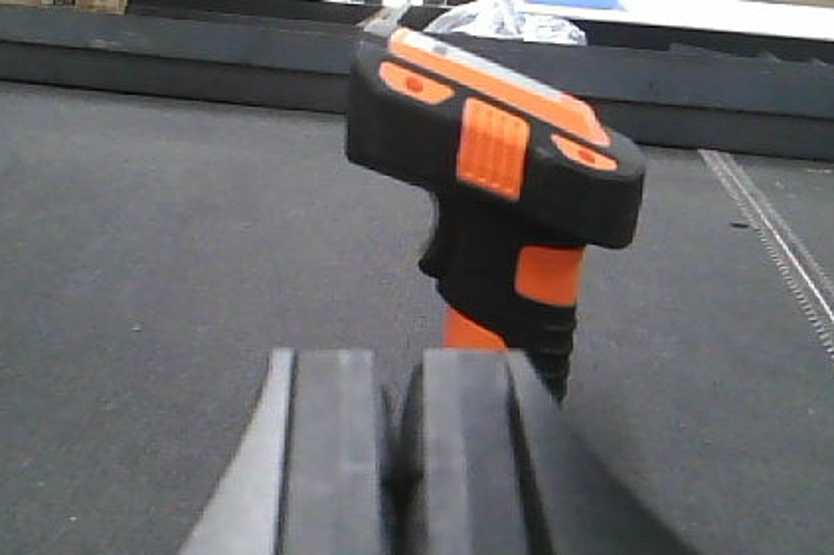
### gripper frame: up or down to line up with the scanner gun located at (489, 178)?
Move the gripper down.

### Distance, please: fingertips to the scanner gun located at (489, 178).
191mm in a straight line.

